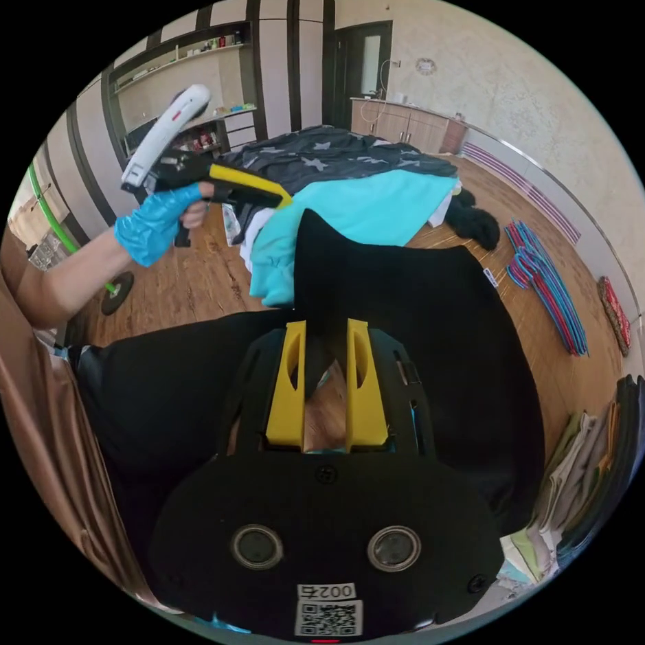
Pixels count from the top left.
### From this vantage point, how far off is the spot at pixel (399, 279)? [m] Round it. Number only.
0.32

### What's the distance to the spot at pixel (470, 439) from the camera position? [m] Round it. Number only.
0.20

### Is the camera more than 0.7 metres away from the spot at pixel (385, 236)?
no

